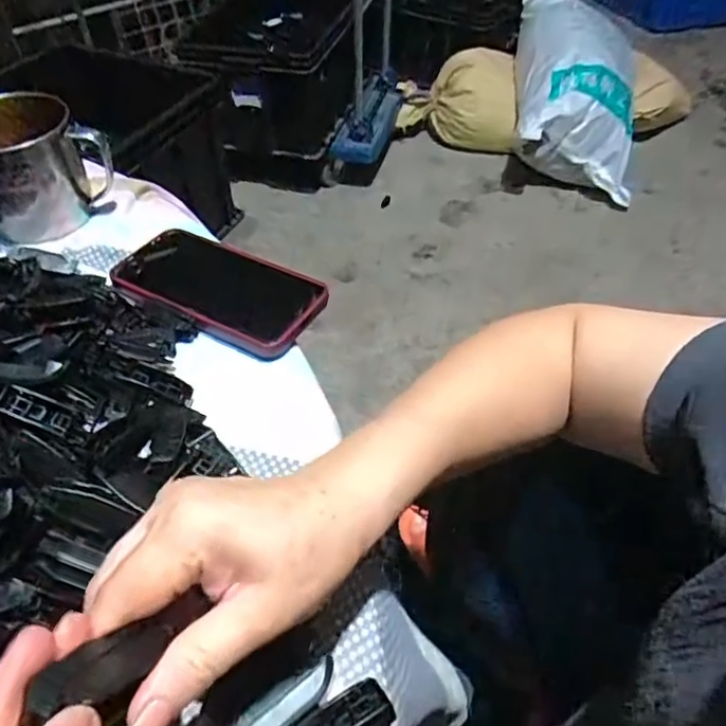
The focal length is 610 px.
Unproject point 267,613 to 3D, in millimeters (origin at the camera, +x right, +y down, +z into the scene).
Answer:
(-34, 87, 216)

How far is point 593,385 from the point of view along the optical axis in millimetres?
337

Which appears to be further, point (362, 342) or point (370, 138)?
point (370, 138)

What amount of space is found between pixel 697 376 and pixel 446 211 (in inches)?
68.91

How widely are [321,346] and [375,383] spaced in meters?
0.161

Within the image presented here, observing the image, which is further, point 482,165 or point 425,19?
point 425,19

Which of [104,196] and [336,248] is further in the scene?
[336,248]

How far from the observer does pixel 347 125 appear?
1.968 m

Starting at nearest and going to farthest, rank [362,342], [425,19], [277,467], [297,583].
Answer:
1. [297,583]
2. [277,467]
3. [362,342]
4. [425,19]

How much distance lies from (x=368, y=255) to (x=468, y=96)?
0.619 m

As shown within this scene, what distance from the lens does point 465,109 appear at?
2048mm

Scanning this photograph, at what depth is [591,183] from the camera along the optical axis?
1.996 metres

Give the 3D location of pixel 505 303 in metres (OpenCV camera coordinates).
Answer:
(0.381, -0.162, 1.661)

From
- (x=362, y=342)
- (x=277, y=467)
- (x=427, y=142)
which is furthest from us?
(x=427, y=142)

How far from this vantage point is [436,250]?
1.768 metres

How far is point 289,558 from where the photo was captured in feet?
0.728

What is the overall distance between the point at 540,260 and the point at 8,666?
5.565 feet

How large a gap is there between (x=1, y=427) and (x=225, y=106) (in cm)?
168.9

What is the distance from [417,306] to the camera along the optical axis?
5.393ft

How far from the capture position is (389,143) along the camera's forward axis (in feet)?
7.126

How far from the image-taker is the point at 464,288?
1666mm

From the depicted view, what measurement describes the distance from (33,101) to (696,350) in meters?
0.513

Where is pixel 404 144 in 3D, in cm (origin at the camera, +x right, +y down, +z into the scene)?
(14.9, -78.9, 218.7)
